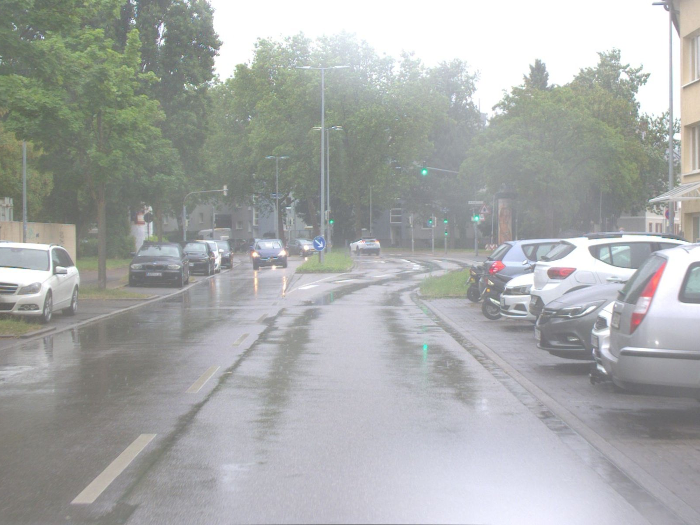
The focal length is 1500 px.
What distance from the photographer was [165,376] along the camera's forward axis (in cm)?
1637

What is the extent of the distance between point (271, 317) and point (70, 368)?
3.92 m

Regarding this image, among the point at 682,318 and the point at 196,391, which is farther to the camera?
the point at 196,391

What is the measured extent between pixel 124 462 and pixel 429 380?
636 centimetres

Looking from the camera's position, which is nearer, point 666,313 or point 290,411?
point 666,313

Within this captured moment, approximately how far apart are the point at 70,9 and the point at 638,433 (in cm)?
1573

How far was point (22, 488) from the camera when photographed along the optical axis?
362 inches

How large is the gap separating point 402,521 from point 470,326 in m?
17.2

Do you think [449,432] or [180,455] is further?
[449,432]

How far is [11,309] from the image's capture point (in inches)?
1046

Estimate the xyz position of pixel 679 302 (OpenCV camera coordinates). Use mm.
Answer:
(2585, 315, 11763)

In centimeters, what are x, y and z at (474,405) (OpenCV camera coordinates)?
(113, 128, 1354)

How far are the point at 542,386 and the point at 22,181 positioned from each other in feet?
137

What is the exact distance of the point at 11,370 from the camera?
2666 centimetres

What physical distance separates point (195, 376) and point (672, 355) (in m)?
6.18

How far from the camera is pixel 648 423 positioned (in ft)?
40.2

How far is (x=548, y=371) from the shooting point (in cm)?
1685

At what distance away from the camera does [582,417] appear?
41.6 feet

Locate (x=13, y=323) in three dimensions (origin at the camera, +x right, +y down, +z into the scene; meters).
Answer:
(-5.50, 1.00, 24.52)

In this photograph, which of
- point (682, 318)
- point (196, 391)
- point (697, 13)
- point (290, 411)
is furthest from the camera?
point (697, 13)

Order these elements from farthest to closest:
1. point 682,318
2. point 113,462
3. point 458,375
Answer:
1. point 458,375
2. point 682,318
3. point 113,462

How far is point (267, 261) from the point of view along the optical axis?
7473cm

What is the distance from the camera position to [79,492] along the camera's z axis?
8955mm
